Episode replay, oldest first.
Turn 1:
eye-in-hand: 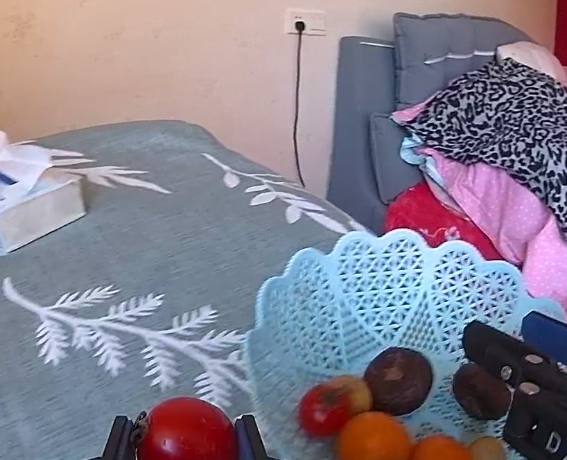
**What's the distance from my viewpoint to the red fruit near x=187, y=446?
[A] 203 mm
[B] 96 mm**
B

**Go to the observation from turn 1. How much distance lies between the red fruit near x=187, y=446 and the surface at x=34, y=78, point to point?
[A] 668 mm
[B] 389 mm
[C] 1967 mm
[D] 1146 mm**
D

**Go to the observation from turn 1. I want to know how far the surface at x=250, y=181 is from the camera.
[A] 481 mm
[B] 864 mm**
A

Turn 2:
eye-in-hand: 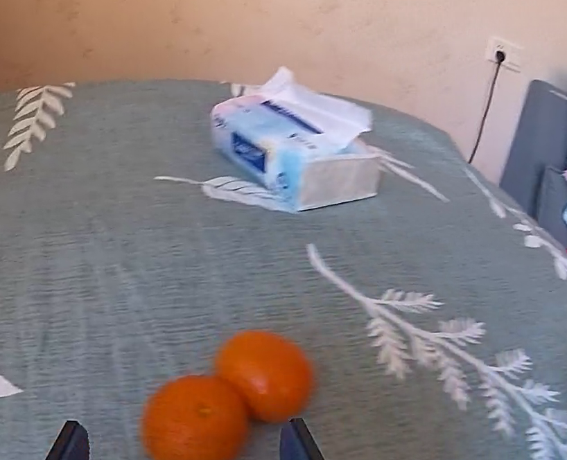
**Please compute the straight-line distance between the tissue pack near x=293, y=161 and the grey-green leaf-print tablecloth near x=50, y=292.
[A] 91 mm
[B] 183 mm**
B

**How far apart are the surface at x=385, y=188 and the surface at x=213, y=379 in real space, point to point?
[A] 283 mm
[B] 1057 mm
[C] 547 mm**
A

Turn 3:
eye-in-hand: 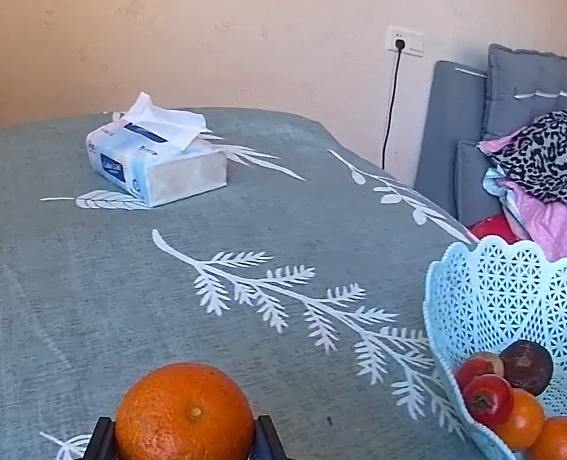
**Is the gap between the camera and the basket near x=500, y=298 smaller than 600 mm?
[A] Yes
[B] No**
A

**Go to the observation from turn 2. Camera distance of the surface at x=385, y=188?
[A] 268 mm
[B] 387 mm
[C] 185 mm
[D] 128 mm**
B

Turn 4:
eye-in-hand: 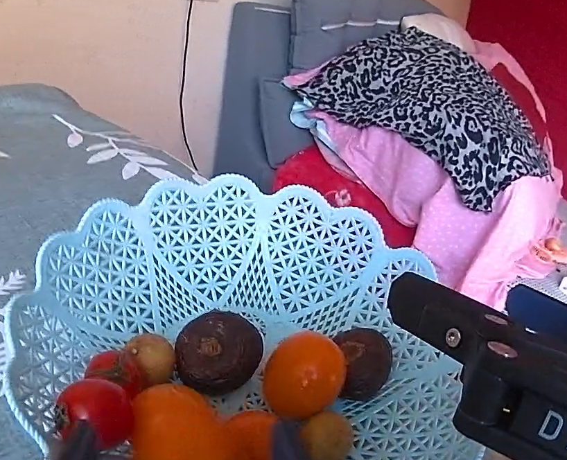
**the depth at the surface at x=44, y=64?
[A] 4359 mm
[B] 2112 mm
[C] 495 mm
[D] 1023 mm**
D

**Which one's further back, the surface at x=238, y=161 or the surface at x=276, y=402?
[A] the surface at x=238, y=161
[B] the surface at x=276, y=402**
A

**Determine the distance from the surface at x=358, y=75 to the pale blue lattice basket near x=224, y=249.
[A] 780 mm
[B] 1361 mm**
B

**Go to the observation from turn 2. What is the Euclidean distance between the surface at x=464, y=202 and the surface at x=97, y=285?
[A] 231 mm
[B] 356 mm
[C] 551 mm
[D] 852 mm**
B

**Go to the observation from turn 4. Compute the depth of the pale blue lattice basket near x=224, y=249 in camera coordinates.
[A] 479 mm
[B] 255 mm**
B

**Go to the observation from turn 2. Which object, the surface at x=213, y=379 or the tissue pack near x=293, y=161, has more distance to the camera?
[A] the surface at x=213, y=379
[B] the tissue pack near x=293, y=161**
B

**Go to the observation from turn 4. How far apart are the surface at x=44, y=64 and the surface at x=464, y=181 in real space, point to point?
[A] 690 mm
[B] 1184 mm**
B

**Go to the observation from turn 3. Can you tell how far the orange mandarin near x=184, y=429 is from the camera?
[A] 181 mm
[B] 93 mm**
B

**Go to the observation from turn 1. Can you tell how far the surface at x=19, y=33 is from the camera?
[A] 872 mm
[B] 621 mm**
A

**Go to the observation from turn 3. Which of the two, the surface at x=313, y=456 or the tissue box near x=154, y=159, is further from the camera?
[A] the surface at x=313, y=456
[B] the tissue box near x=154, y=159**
B

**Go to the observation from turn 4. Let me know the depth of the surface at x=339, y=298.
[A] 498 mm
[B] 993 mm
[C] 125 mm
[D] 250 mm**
D

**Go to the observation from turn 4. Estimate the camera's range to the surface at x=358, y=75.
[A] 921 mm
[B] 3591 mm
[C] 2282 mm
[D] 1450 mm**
D

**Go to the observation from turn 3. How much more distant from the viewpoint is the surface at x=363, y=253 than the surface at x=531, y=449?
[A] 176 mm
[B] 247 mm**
A

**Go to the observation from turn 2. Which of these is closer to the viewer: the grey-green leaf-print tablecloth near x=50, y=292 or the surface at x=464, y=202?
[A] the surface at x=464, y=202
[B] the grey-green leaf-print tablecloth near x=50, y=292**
B

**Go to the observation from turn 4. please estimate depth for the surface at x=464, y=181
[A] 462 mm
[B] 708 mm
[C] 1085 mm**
C

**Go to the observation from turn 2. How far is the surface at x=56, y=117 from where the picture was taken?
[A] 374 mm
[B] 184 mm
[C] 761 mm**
A

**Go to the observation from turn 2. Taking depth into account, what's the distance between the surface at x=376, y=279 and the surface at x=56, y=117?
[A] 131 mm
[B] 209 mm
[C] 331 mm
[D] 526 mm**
C

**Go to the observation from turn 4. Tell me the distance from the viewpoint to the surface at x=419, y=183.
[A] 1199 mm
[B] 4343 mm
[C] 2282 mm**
A

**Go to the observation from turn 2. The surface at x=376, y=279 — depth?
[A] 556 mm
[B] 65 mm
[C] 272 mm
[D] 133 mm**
C

